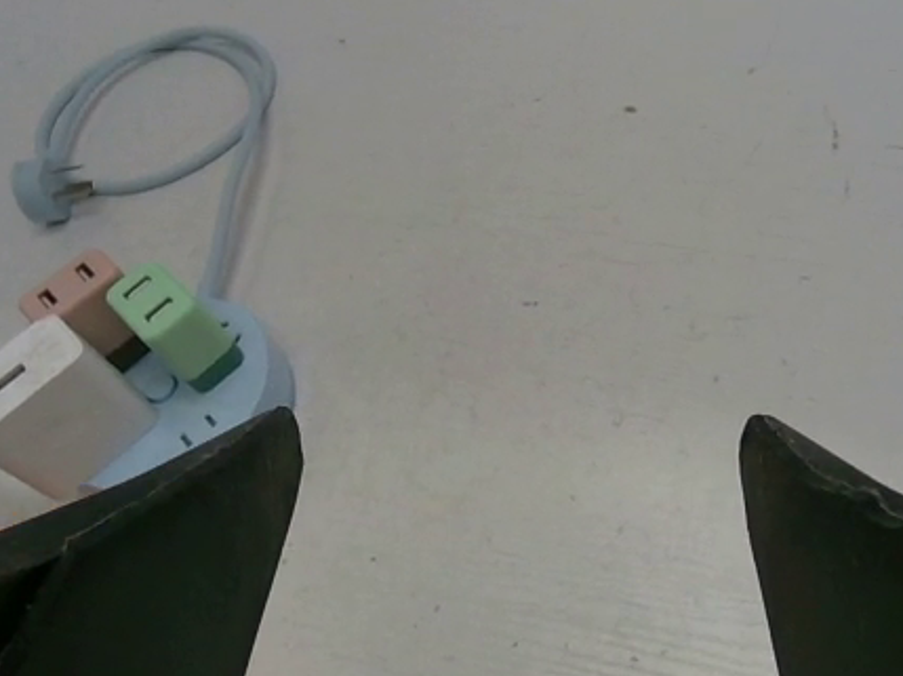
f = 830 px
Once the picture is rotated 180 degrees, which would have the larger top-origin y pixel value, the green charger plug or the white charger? the green charger plug
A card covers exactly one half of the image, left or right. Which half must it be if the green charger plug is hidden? left
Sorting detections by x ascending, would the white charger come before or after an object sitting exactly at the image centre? before
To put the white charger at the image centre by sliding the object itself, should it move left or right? right
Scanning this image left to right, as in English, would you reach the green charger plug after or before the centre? before
